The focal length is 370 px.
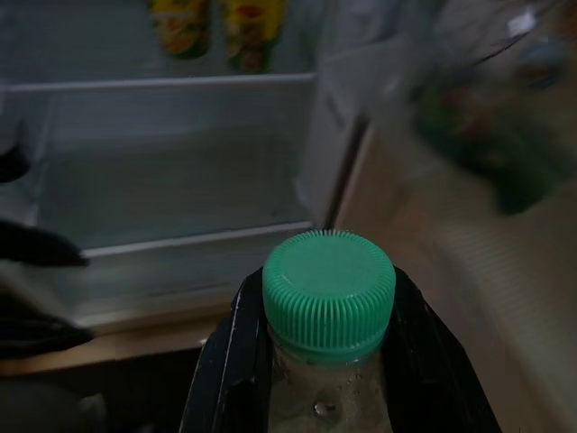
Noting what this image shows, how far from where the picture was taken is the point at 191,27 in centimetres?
41.0

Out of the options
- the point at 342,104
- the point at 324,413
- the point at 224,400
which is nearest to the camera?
the point at 224,400

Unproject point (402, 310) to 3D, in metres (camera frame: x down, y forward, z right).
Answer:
(0.021, 0.078, 0.025)

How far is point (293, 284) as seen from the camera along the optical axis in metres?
0.070

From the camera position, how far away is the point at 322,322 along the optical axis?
66 mm

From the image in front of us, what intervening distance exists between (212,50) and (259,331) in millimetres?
437

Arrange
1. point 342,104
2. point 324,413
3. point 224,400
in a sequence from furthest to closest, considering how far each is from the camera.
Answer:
point 342,104 > point 324,413 > point 224,400

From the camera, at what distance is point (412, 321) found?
7.5 centimetres

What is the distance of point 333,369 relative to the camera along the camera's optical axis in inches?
2.91

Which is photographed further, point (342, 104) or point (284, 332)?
point (342, 104)

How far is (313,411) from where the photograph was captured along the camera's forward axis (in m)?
0.090

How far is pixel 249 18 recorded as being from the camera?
0.381m

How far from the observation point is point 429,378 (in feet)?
0.215

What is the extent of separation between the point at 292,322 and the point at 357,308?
1.3 centimetres

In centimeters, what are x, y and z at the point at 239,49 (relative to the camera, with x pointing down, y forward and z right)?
(-18.6, 41.3, -5.5)

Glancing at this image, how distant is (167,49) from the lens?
42.9 cm

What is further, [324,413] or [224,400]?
[324,413]

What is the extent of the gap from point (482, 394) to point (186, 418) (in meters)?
0.053

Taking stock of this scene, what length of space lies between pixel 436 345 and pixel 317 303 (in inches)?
1.00

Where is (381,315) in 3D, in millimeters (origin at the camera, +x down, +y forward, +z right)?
(20, 70, 18)

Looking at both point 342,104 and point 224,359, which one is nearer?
point 224,359
